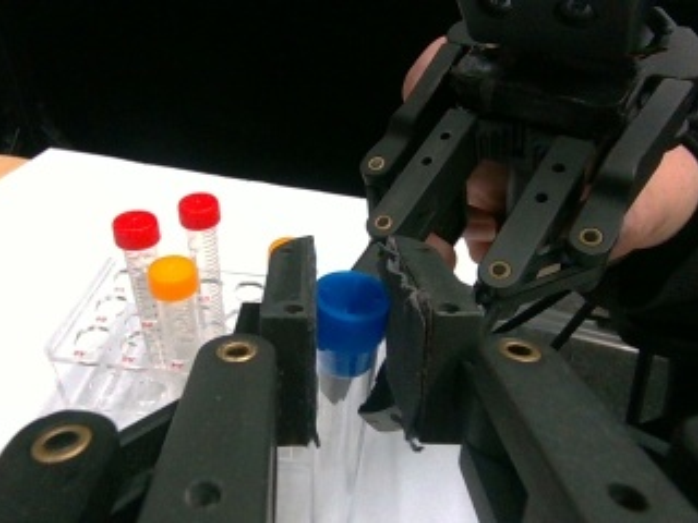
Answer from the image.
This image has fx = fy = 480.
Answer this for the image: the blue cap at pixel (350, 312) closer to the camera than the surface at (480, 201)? yep
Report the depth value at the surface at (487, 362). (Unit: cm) ~6.7 cm
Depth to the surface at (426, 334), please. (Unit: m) ~0.074 m
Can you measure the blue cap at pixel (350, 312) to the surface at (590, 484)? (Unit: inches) ~2.0 in
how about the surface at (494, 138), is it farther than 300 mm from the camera nope
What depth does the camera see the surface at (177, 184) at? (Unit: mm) ~494 mm
